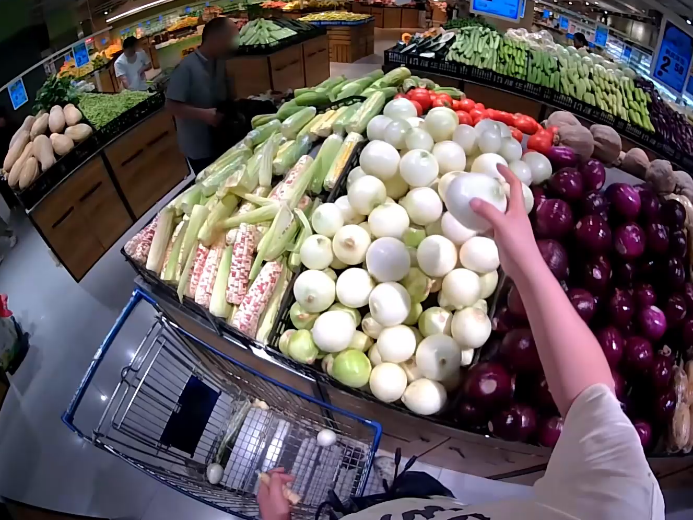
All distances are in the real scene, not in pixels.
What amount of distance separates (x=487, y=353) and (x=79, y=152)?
274.8 centimetres

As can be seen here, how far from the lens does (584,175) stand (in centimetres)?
69.6

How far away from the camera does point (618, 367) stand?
483 mm

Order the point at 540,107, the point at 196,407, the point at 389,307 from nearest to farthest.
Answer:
the point at 389,307
the point at 196,407
the point at 540,107

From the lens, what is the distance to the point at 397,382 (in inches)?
24.80

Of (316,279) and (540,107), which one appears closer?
(316,279)

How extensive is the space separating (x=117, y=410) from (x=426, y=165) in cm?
101.7

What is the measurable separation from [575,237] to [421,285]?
0.38 metres

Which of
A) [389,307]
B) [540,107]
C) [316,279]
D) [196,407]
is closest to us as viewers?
[389,307]

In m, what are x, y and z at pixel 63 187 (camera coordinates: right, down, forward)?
(-2.066, -0.499, 1.610)

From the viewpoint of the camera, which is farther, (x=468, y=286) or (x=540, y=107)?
(x=540, y=107)

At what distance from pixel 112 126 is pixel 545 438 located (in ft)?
10.10

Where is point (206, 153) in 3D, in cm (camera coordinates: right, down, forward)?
(-81.6, -60.7, 166.6)

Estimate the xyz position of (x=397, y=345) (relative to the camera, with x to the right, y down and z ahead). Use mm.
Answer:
(104, 177, 646)

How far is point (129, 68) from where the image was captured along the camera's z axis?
98.92 inches

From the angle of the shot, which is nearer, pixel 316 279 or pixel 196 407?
pixel 316 279

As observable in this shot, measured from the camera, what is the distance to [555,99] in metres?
2.17

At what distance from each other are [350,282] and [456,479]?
1298 millimetres

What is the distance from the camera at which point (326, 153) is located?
0.90 m

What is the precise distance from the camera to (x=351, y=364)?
653mm

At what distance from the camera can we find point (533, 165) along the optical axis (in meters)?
0.70

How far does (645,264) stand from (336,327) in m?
0.83

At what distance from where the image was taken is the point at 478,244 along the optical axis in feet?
2.14
